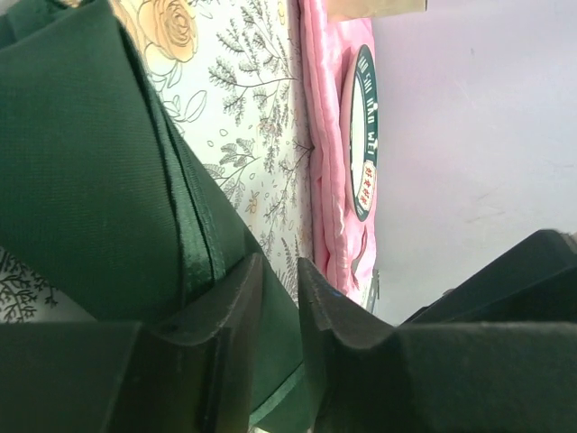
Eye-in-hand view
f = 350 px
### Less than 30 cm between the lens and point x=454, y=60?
no

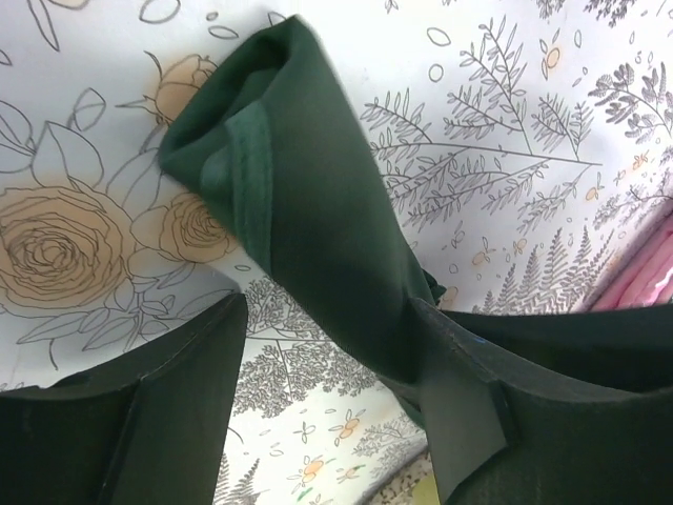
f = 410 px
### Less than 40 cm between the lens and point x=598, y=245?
yes

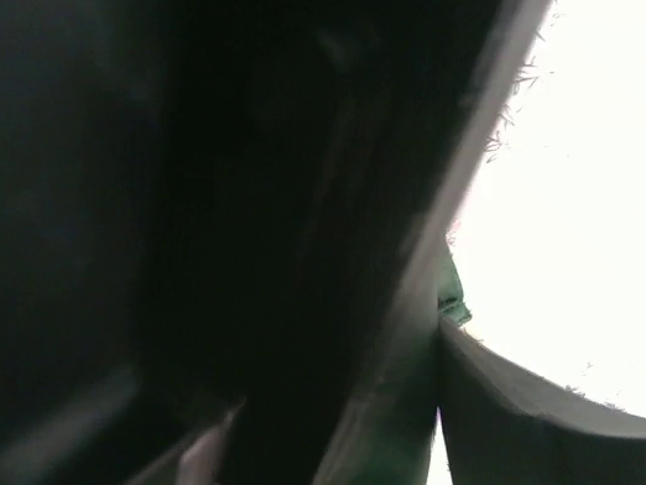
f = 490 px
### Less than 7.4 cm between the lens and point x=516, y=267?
no

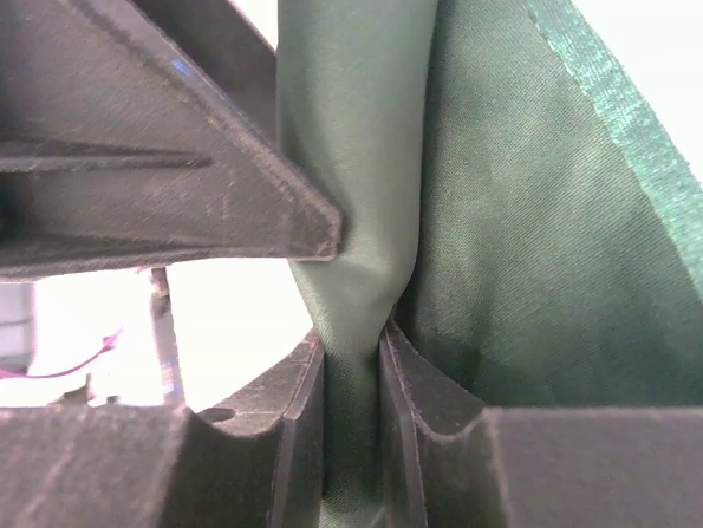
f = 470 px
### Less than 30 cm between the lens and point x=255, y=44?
yes

